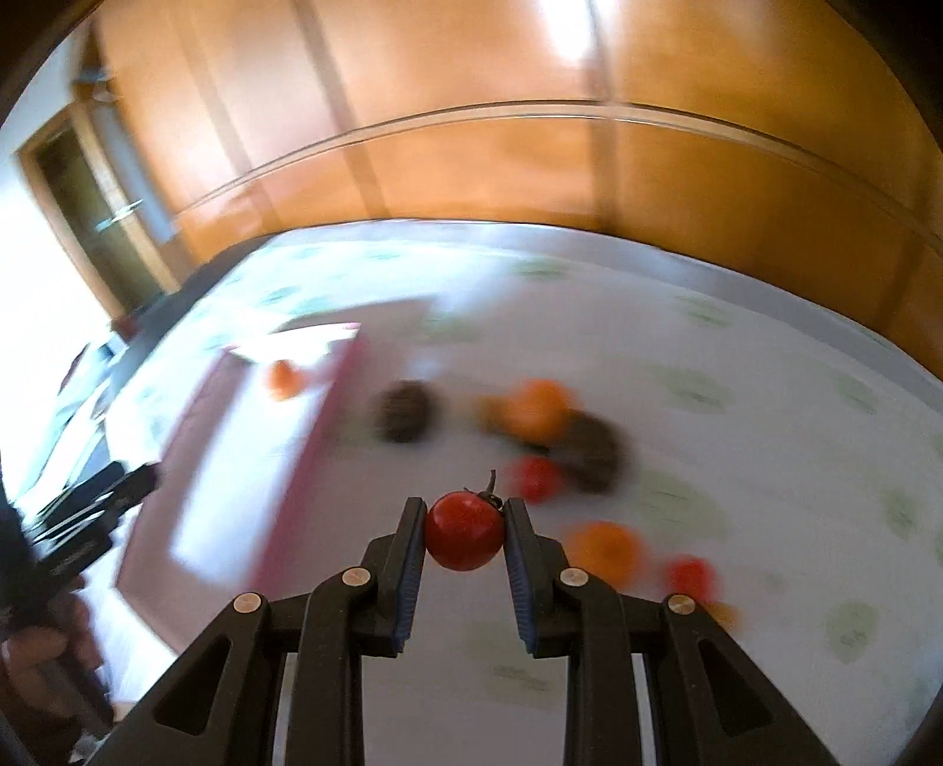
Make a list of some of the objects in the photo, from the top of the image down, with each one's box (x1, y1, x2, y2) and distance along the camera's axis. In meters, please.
orange fruit: [266, 359, 304, 401], 0.278 m
orange fruit: [504, 379, 576, 446], 0.205 m
dark brown round fruit: [377, 381, 436, 443], 0.231 m
dark brown round fruit: [551, 412, 627, 494], 0.185 m
orange fruit: [564, 521, 645, 590], 0.148 m
orange fruit: [703, 602, 741, 633], 0.136 m

